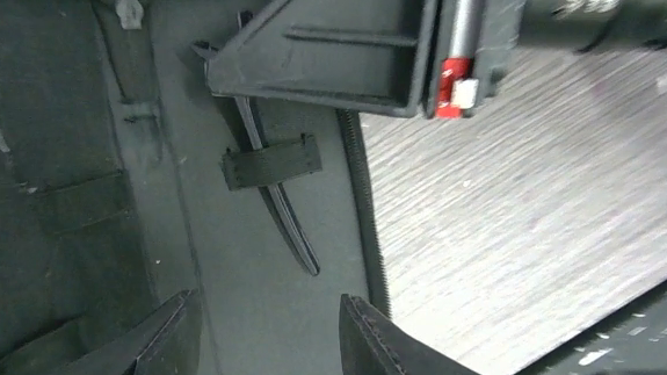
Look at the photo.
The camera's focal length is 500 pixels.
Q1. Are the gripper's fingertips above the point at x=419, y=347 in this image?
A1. Yes.

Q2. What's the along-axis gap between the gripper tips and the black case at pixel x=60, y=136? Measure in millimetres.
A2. Around 68 mm forward.

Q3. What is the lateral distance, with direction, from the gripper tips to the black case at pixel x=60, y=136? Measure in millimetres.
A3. I'd say 77 mm to the left.

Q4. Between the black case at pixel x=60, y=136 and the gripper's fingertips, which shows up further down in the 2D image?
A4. In the 2D image, the gripper's fingertips appear further down.

